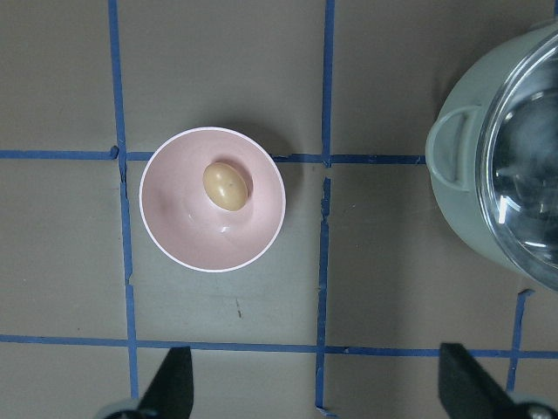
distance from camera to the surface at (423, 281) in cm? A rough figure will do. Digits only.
49
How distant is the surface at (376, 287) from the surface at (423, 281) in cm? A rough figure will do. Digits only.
6
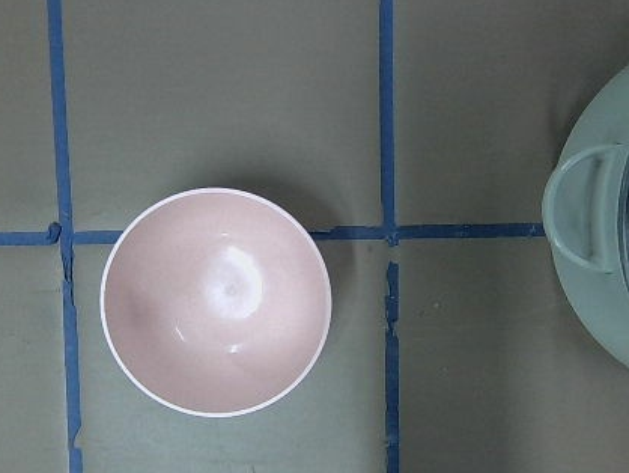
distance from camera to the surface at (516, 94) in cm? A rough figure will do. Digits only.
51
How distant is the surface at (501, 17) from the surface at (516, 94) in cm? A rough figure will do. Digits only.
6
